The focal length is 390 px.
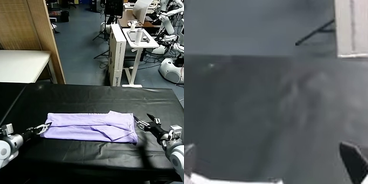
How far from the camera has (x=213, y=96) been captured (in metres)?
0.501

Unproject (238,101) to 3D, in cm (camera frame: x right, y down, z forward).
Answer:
(-4.8, 1.1, 48.8)

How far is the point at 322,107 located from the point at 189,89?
18.5 centimetres

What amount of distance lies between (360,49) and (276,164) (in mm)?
969

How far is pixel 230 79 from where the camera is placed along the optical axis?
537 mm

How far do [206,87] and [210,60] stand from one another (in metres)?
0.083

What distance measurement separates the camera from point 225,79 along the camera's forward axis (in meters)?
0.538

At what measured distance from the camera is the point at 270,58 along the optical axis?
57.9cm

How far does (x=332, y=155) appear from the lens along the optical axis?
1.278 ft

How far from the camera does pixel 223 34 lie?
283.8 centimetres

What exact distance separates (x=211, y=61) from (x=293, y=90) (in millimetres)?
160

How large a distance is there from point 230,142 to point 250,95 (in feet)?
0.308

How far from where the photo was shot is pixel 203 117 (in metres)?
0.461

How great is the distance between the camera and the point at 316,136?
41.7 cm

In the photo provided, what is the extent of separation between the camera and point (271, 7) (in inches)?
127.38

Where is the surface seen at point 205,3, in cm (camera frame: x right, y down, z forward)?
(-66.5, -83.8, 354.5)

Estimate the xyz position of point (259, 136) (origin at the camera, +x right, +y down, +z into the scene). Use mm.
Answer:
(-19, 48, 424)
